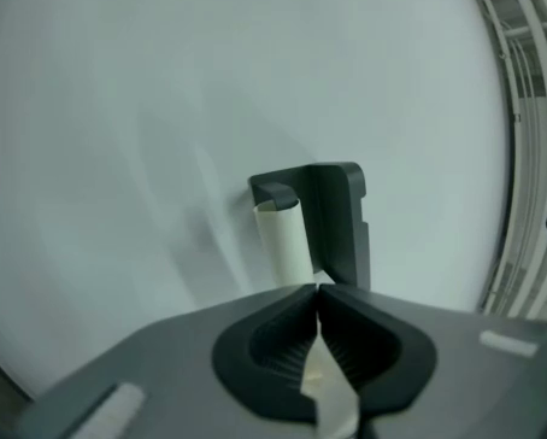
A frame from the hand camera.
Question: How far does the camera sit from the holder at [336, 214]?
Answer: Roughly 0.190 m.

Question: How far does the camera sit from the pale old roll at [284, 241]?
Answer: Roughly 0.155 m.

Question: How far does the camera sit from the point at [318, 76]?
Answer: Roughly 0.186 m.

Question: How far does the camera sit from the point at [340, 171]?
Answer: Roughly 0.156 m.

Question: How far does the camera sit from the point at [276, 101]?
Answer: Roughly 0.193 m.

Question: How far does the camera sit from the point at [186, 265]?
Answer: Roughly 0.232 m.

